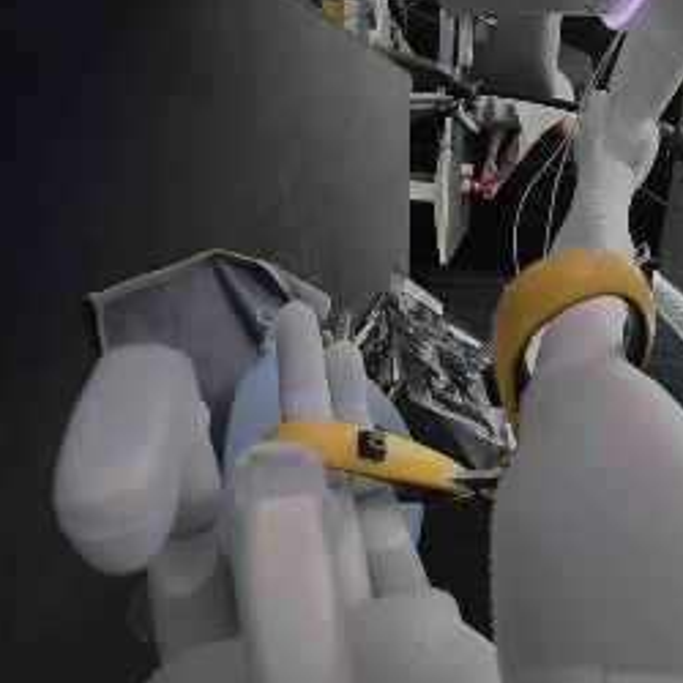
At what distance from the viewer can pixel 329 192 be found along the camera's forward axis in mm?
479

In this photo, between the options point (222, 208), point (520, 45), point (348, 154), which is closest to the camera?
point (222, 208)

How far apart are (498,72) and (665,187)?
6.703ft

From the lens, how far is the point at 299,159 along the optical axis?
1.347ft

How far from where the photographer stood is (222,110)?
0.985 feet

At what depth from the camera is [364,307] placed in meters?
0.63

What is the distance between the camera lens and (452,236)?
6.096 ft

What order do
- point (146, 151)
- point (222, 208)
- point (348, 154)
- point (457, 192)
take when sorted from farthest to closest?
point (457, 192)
point (348, 154)
point (222, 208)
point (146, 151)

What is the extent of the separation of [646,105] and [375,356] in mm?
547

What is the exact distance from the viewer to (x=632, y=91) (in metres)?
0.34

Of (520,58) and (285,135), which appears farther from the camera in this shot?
(520,58)

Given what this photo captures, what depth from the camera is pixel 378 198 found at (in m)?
0.64

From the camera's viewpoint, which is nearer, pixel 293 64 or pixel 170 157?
pixel 170 157

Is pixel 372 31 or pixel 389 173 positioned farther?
pixel 372 31

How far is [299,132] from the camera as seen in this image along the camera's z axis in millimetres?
403

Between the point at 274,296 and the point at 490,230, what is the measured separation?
2.77m

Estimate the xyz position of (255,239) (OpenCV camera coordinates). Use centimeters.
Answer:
(-8.5, -8.0, 35.9)

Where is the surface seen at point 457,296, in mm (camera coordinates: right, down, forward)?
(789, -264, 2460)

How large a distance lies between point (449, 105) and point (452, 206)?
3.052 ft

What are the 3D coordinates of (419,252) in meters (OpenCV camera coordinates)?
(0.623, -0.598, 2.994)

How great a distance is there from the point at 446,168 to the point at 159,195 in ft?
4.92

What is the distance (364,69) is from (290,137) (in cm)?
22.1

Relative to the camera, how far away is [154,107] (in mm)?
241
